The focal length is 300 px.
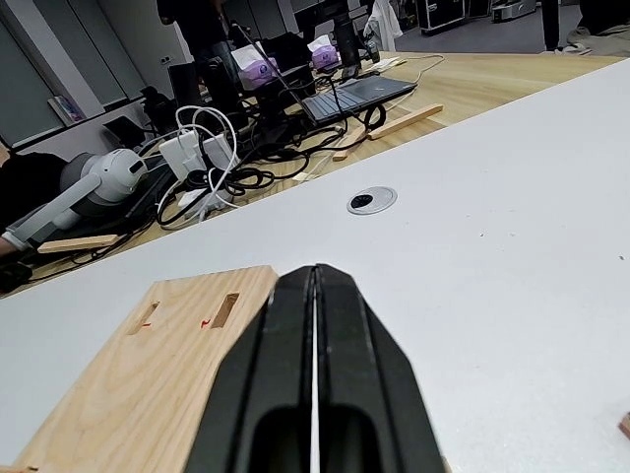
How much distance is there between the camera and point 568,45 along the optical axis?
120.3 cm

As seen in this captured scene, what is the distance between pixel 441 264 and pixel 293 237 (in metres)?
0.162

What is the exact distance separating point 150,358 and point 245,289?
0.084m

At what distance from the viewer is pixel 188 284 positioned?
282mm

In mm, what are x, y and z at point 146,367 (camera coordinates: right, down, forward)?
(-122, 81, 215)

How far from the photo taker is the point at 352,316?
7.1 cm

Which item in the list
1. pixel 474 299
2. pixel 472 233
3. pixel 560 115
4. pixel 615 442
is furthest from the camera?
pixel 560 115

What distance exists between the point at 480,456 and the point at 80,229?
2.323ft

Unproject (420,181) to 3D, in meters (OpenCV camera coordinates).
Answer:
(0.120, -0.082, 0.339)

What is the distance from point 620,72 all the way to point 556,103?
4.73 inches

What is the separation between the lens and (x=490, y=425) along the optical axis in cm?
14.7

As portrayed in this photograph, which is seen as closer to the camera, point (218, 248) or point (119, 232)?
point (218, 248)

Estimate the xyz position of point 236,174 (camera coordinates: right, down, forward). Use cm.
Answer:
(-13.0, -13.1, 49.6)

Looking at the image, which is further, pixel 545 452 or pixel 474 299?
pixel 474 299

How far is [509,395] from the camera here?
15.4cm

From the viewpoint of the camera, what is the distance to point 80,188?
0.550 meters

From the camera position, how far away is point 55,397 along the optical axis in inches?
10.38

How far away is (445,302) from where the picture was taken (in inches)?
8.19

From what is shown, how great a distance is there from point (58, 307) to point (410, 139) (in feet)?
1.811

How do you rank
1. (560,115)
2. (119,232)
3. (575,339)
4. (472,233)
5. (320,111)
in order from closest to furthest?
(575,339), (472,233), (560,115), (119,232), (320,111)

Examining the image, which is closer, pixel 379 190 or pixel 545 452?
pixel 545 452

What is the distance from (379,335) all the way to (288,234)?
288mm

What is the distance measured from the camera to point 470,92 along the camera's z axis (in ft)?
1.758
